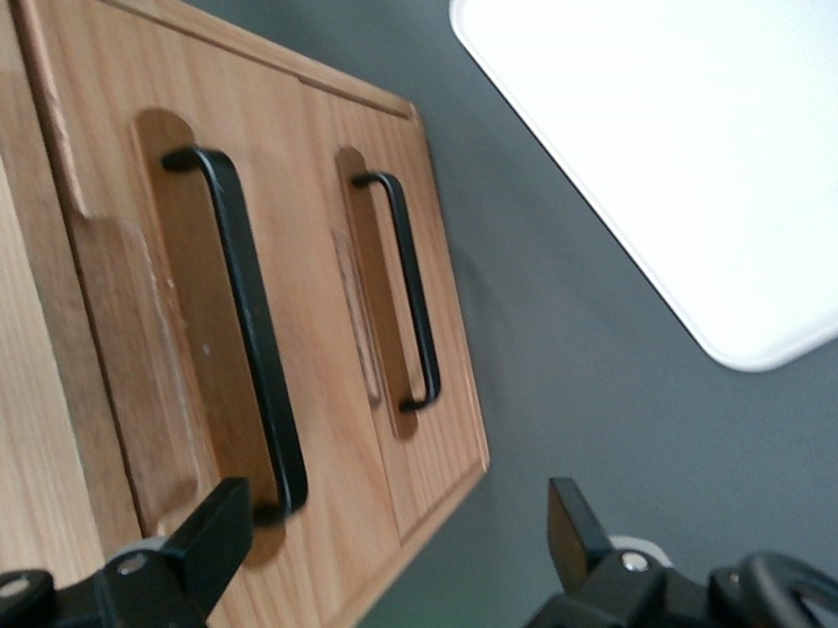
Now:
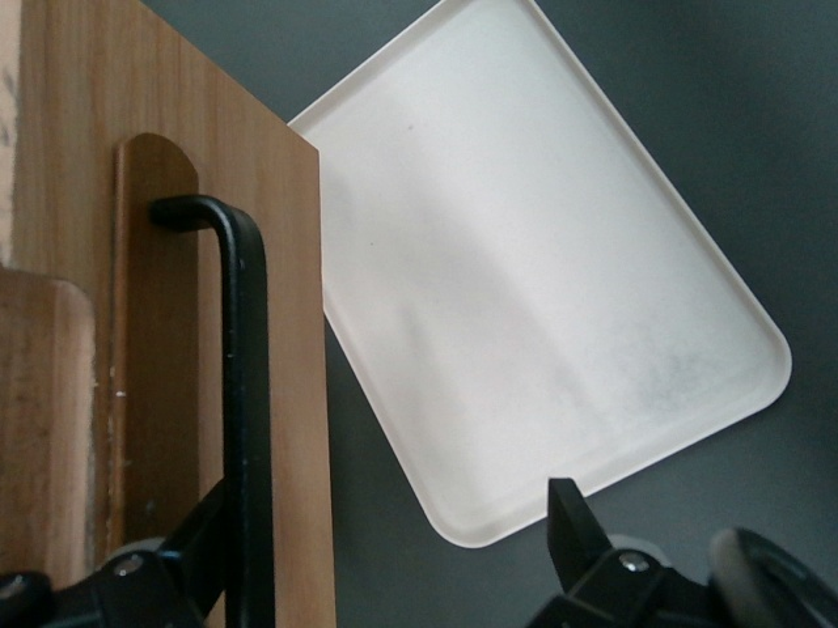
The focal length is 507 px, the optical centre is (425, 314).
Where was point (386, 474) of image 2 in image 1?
[643, 313]
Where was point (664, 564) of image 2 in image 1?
on the gripper
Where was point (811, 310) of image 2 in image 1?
out of view
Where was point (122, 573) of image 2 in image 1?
on the gripper
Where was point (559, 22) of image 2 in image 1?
out of view
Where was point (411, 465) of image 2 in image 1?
[673, 299]
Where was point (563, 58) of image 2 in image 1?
out of view
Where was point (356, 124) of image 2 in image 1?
out of view
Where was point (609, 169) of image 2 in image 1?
out of view
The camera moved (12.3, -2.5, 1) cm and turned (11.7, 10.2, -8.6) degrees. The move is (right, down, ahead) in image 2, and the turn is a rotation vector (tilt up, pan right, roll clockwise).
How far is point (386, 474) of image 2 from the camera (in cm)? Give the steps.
In image 1: (643, 313)
Lens distortion: small
Without the rotation = (643, 313) rotated by (-11.7, -10.2, 8.6) degrees = (537, 440)
Shift in x = 537 − 386 = 151 px
Pixels from centre = 537 − 425 = 112 px
Depth = (focal length × move right − pixels from centre × move ahead) ÷ shift = (507 × 12.3 − 112 × 1) ÷ 151 = (6236.1 − 112) ÷ 151 = 6124.1 ÷ 151 = 40.6 cm
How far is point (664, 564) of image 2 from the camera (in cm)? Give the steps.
In image 1: it moves with the camera, so can't triangulate
Depth ≈ 9.4 cm
